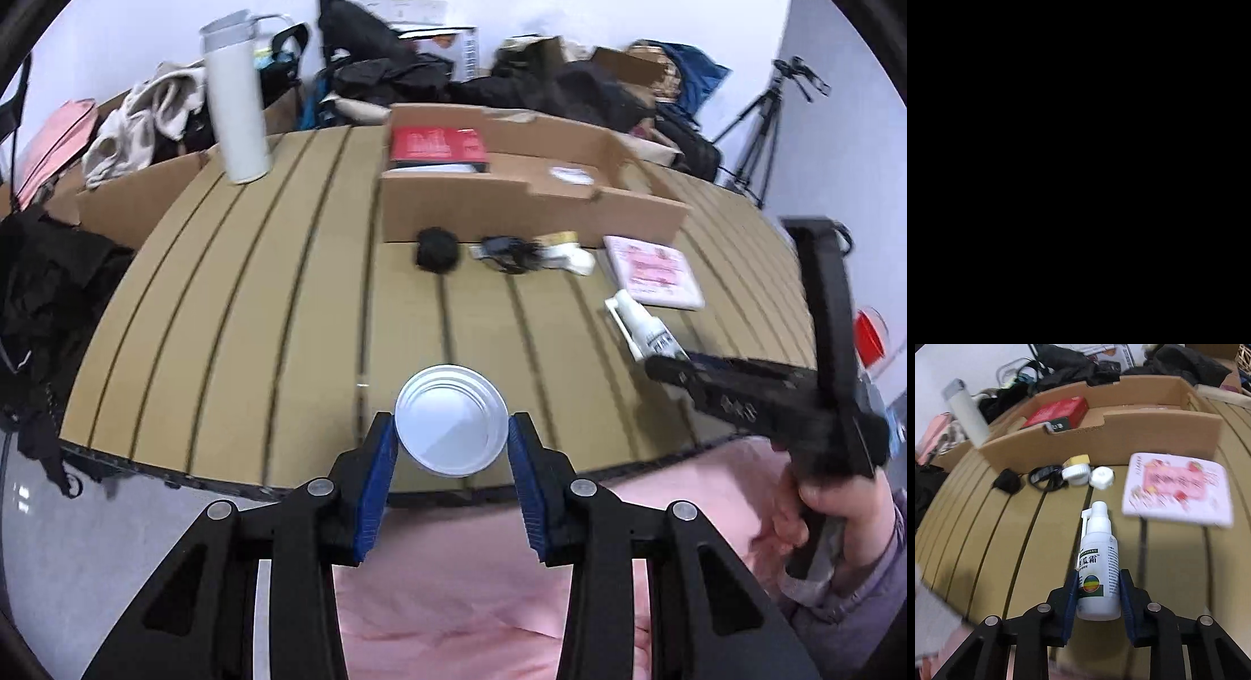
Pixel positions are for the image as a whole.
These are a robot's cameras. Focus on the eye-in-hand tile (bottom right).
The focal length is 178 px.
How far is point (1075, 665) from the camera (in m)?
0.104
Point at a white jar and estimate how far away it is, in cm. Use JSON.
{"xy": [1075, 473], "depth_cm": 17.5}
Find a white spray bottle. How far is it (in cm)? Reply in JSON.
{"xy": [1098, 560], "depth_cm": 10.5}
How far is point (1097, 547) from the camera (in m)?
0.111
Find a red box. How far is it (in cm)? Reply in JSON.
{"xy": [1059, 412], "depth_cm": 25.3}
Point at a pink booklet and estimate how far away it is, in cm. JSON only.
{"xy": [1178, 488], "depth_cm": 14.5}
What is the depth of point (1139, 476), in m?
0.159
